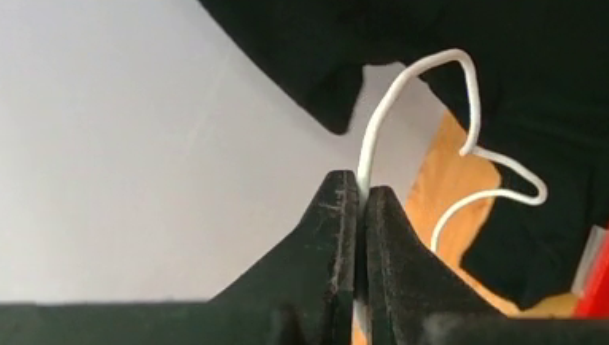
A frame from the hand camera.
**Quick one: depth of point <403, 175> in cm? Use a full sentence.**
The depth at point <403, 175> is 66.4cm.

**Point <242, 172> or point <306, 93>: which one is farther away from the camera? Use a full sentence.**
Between point <242, 172> and point <306, 93>, the one lying at greater depth is point <242, 172>.

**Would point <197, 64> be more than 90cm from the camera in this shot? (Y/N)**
N

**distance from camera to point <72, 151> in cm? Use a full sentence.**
The depth at point <72, 151> is 50.2cm.

